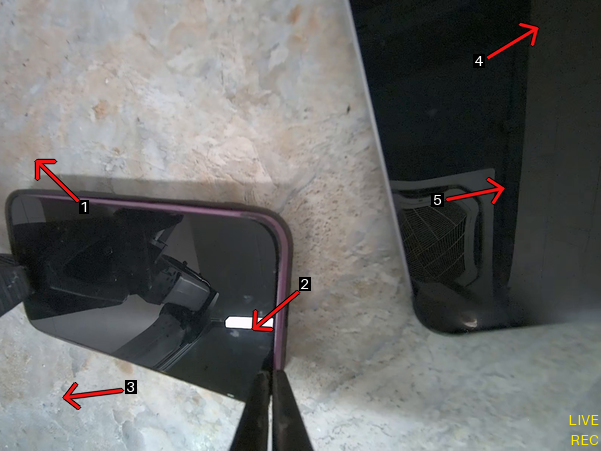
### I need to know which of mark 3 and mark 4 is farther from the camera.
mark 3

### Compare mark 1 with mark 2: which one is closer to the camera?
mark 2

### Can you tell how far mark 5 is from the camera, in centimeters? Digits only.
8.2

